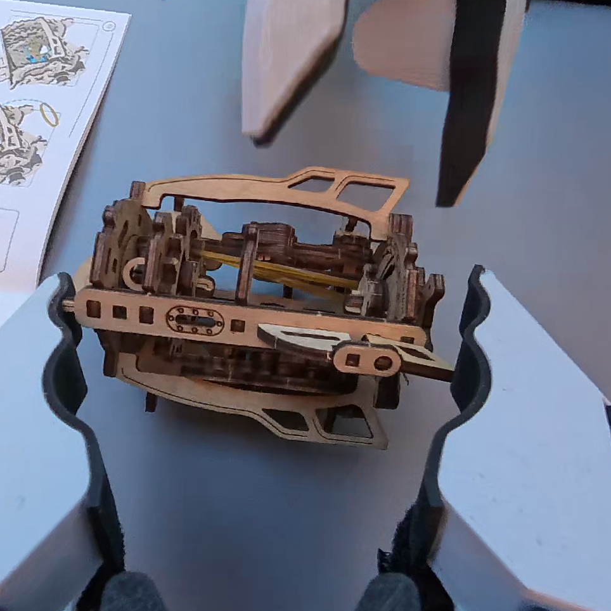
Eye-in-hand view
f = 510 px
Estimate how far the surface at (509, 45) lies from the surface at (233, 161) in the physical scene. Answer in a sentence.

The distance from the surface at (233, 161) to the surface at (509, 45) is 111 millimeters.

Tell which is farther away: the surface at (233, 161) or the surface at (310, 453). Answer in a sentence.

In this photo, of the surface at (233, 161) and the surface at (310, 453), the more distant one is the surface at (233, 161).

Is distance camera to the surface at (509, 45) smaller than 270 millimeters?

yes

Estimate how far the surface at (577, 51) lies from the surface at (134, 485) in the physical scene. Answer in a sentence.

As the crow flies, the surface at (134, 485) to the surface at (577, 51) is 277 millimeters.

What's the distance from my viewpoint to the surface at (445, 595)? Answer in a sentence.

The distance between the lens and the surface at (445, 595) is 161 millimeters.

